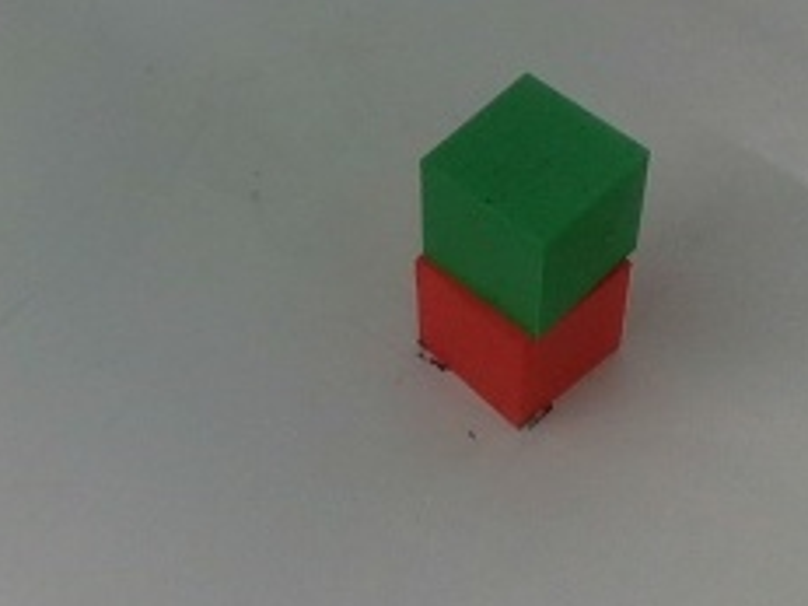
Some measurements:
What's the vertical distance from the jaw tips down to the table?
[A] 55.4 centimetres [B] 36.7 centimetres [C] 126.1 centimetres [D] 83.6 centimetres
[B]
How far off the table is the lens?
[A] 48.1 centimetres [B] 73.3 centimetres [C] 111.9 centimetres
[A]
